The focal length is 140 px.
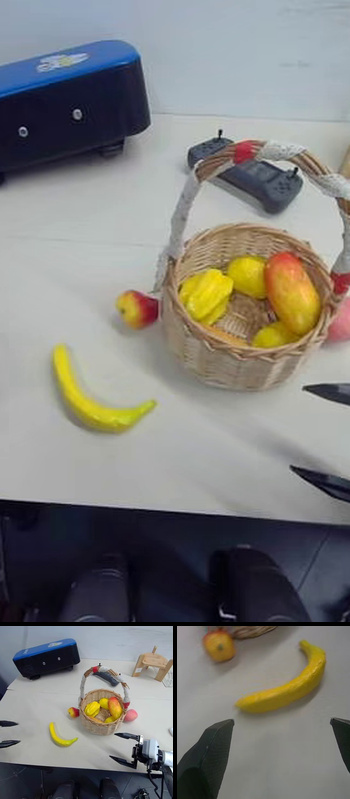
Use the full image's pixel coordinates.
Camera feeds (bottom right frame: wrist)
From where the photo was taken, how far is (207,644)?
0.781ft

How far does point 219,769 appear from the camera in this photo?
2.82 inches

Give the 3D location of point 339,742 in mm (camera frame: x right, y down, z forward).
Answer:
(50, 20, 91)

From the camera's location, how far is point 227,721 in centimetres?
9.4

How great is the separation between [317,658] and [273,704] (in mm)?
87

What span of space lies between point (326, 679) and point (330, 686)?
0.47 inches

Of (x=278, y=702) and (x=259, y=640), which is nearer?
(x=278, y=702)

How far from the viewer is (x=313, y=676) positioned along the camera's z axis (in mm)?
179

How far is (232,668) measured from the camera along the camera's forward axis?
0.257 metres

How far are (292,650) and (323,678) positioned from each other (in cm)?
7.9

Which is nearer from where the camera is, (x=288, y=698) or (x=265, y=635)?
(x=288, y=698)

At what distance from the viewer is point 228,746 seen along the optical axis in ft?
0.294

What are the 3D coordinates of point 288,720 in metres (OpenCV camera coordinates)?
(0.033, 0.011, 0.192)

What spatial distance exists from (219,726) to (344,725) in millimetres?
73

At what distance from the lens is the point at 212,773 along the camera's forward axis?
2.55 inches

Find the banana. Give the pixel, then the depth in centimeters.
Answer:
(288, 690), 17.2 centimeters

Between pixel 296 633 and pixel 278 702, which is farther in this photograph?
pixel 296 633

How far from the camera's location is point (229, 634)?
0.247 m
